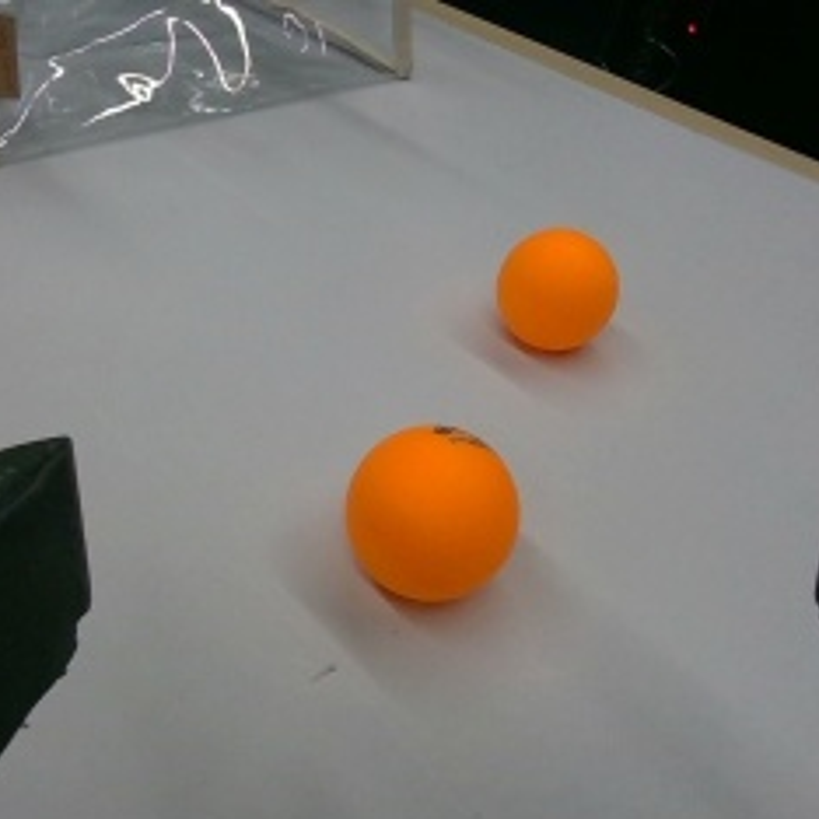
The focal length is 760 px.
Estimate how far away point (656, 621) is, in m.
0.19
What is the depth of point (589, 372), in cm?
25.6
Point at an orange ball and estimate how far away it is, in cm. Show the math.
Location: (432, 491)
Edges: (432, 428), (432, 600)
Span in the image = 600 - 428 = 172 px
Real span ≈ 3.7 cm
Depth = focal length * real span / span in the image = 760 * 3.7 / 172 = 16.3 cm
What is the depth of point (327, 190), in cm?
32.8
